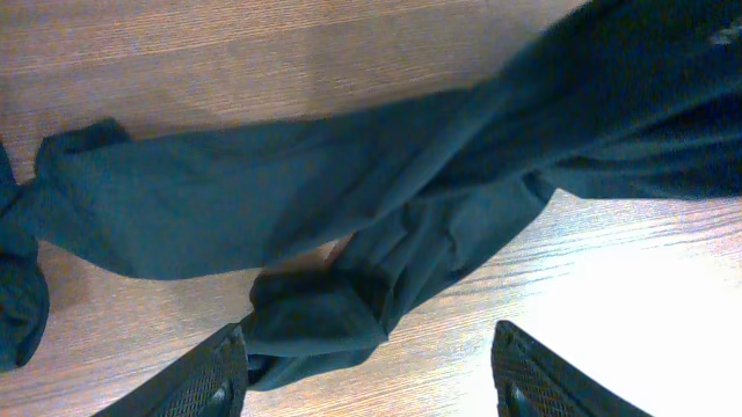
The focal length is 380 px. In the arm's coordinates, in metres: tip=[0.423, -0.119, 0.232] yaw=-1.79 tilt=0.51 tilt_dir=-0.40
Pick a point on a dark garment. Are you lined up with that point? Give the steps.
Dark garment: at (604, 121)
Going straight down, the gripper lands at: (343, 260)
Offset right in the image ≈ 0.166 m
Offset up in the image ≈ 0.101 m
Image right, in the arm's axes = (cos(yaw), sin(yaw)) = (cos(-1.79), sin(-1.79)) = (-0.217, -0.976)
Image up, in the arm's axes = (-sin(yaw), cos(yaw)) = (0.976, -0.217)
Move = offset right · image right + offset up · image up = 0.166 · (-0.217, -0.976) + 0.101 · (0.976, -0.217) = (0.063, -0.184) m
Target = tip + move = (0.423, -0.119) + (0.063, -0.184) = (0.486, -0.303) m
Length of the move = √(0.063² + (-0.184)²) = 0.194 m
Lined up (within 0.02 m)? 0.194 ≥ 0.02, so no
